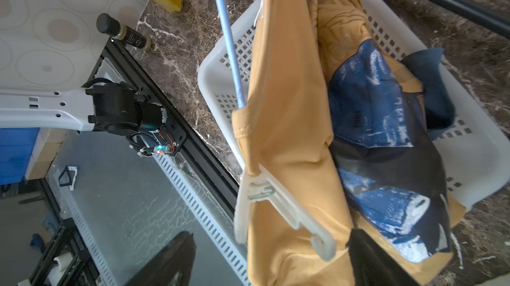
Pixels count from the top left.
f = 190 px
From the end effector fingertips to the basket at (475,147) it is 25.3 centimeters.
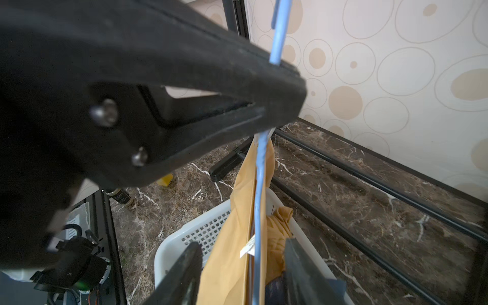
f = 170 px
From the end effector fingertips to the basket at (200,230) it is 30.1 centimeters.
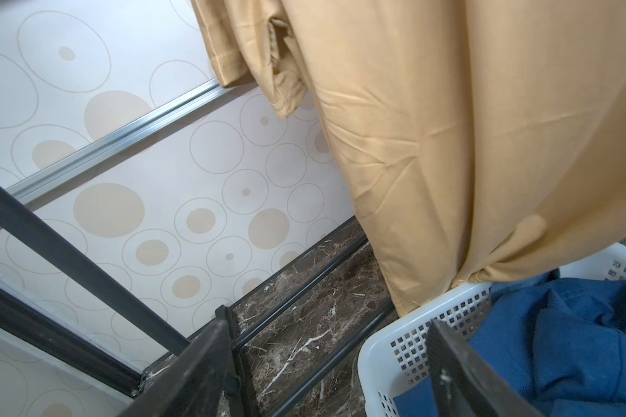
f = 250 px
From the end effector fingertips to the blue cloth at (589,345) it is 25.0 centimeters.
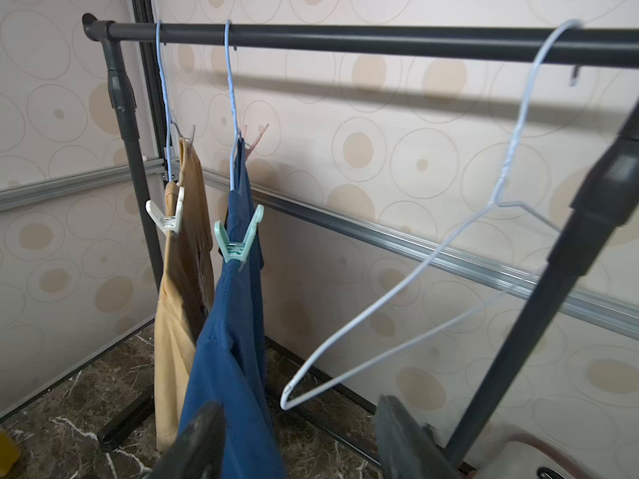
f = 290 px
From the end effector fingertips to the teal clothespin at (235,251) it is 17.8 centimeters.
